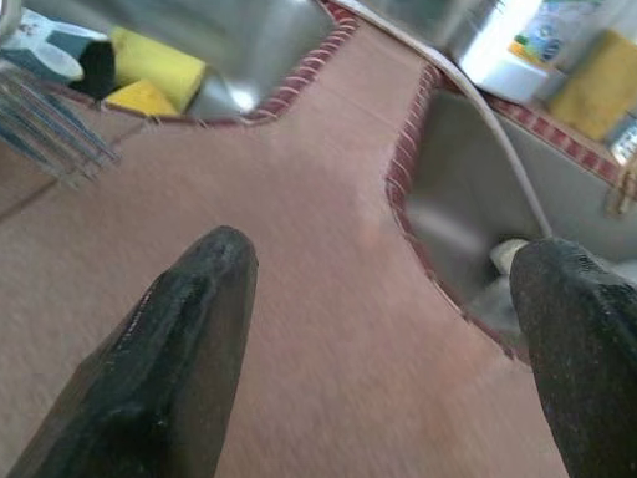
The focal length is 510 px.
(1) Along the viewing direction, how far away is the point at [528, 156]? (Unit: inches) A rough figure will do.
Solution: ~19in
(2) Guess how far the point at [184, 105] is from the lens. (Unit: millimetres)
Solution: ~479mm
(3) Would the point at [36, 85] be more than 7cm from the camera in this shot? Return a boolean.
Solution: true
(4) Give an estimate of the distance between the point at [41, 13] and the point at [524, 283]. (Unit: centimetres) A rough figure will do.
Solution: ~54cm
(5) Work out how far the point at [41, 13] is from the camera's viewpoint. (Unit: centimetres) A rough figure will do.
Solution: ~48cm
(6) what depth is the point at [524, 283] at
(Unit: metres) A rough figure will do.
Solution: ~0.10m
